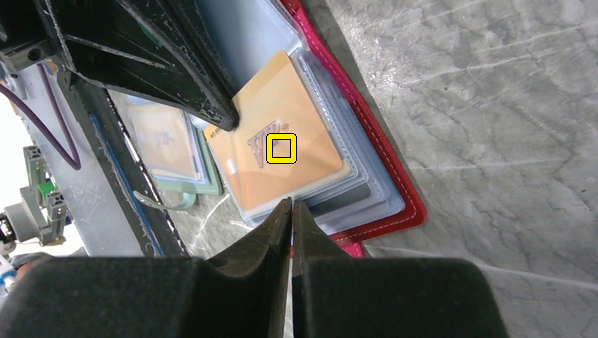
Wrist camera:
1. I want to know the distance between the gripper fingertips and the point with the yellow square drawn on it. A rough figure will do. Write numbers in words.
One inch
